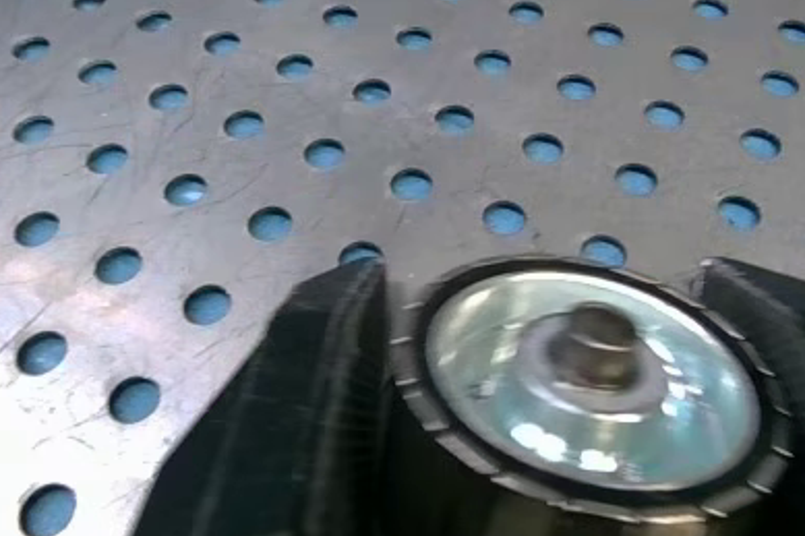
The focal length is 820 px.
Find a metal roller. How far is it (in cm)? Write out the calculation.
Position in the image: (588, 445)
Edges: (386, 455), (774, 487)
Size in the image = sqrt((774 - 386)**2 + (487 - 455)**2) = 389 px
Real size ~ 3.5 cm
Distance from the camera = focal length * real size / size in the image = 820 * 3.5 / 389 = 7.4 cm
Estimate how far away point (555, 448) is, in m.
0.07
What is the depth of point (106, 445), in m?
0.10
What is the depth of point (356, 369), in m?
0.08
